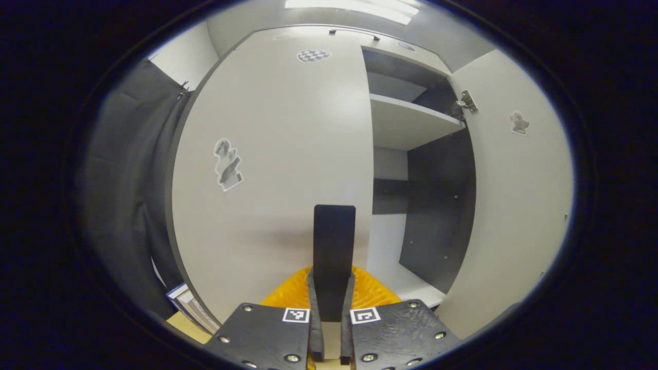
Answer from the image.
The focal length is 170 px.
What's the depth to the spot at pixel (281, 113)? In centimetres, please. 18.1 cm.
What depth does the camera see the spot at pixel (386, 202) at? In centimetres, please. 46.4 cm or so.
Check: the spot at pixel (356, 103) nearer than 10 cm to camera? No.
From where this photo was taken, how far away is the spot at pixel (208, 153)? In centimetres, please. 16.9 cm from the camera.
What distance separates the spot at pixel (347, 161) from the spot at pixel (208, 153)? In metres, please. It comes to 0.178 m.
